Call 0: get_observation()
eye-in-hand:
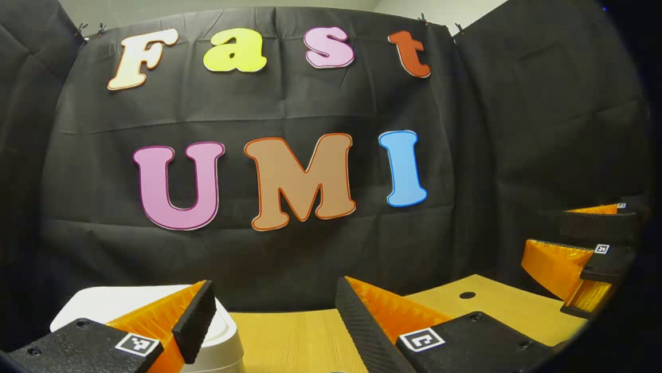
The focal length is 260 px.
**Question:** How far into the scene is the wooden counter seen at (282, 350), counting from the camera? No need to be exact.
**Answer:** about 52 cm

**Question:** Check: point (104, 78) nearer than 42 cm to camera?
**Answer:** no

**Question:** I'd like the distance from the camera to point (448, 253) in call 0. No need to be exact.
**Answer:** about 88 cm

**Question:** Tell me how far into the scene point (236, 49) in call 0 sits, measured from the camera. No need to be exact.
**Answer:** about 76 cm

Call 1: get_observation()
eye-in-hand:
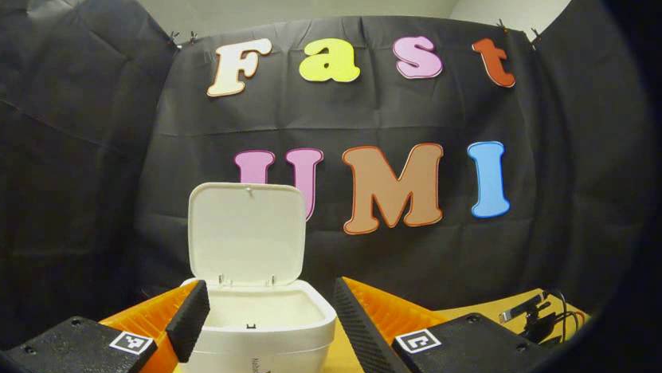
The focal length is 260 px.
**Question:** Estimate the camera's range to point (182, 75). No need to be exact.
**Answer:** about 90 cm

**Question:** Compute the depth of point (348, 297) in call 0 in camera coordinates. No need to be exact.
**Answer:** about 14 cm

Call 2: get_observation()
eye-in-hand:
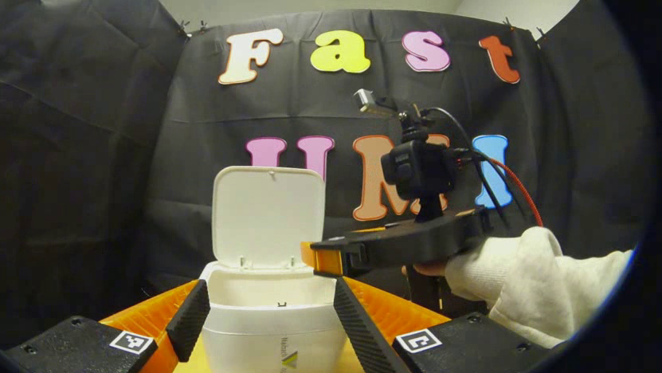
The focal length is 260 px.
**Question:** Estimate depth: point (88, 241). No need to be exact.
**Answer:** about 46 cm

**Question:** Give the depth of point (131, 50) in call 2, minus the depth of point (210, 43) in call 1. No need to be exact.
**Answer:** -39 cm

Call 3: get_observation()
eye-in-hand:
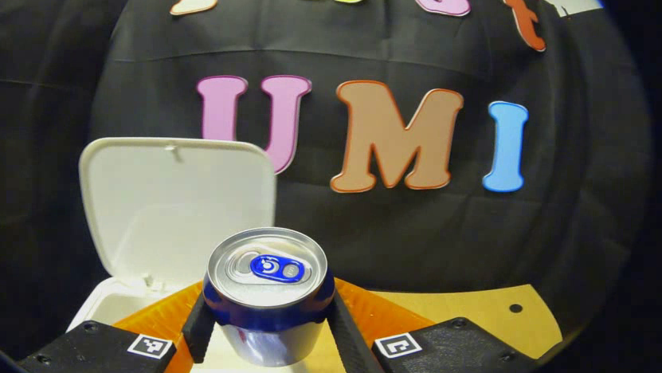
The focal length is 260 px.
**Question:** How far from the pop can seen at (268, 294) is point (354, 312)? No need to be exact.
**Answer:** about 4 cm

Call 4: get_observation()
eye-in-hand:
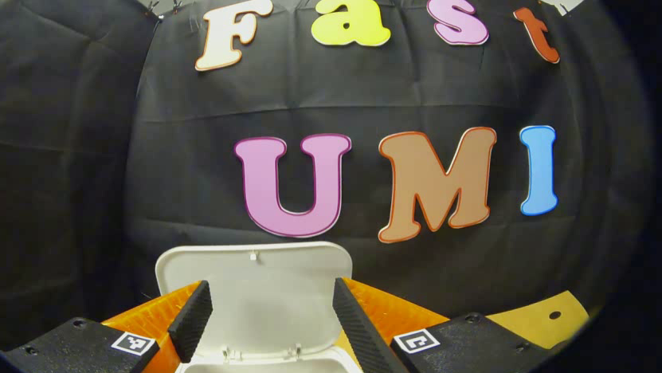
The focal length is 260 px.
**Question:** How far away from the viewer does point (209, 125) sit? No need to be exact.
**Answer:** about 66 cm

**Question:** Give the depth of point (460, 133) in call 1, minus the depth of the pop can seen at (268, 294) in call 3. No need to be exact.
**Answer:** 70 cm

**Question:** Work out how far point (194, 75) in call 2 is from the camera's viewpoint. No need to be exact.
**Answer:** about 90 cm

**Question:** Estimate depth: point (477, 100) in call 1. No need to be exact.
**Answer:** about 80 cm

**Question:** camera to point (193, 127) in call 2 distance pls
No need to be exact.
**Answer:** about 89 cm

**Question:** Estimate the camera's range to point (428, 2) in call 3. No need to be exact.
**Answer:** about 52 cm

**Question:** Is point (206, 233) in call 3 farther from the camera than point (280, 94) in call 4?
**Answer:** no

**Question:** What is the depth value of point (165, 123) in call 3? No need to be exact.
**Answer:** about 61 cm

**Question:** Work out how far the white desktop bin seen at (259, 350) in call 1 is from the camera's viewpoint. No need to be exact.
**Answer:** about 23 cm

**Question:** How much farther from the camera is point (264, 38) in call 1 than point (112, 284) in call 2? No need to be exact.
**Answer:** 40 cm

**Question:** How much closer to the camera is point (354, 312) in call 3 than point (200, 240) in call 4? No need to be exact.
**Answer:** 59 cm

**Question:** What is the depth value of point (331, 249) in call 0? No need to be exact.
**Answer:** about 81 cm

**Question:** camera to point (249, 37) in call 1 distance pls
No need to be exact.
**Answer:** about 95 cm

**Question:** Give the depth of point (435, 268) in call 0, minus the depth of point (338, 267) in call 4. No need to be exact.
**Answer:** 63 cm

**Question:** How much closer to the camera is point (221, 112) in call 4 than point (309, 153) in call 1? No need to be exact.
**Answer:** 18 cm

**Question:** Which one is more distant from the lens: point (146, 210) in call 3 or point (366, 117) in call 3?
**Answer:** point (366, 117) in call 3

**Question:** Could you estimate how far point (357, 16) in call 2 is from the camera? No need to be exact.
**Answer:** about 92 cm

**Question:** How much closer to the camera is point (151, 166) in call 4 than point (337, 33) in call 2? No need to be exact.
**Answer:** 22 cm

